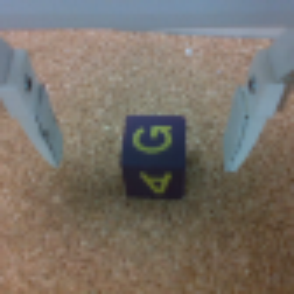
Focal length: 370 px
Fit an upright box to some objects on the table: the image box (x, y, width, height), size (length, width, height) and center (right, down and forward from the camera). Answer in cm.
- dark purple letter cube: [119, 116, 67, 84]; [3.4, 3.3, 3.6]; [0.5, 0.7, 21.1] cm

